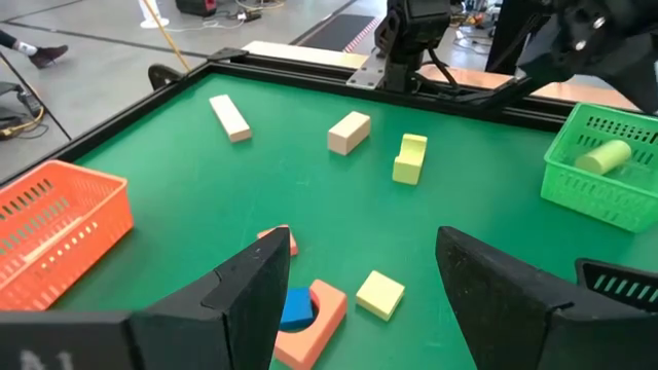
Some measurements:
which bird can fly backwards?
Hummingbird
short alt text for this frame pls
Gripper over toy blocks on a green table
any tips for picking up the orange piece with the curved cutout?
Grip its flat outer sides, and watch the blue piece next to it.
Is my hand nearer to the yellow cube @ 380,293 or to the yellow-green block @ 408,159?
The yellow cube.
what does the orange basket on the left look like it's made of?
Plastic
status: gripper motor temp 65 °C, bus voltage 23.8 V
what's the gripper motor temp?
65 °C
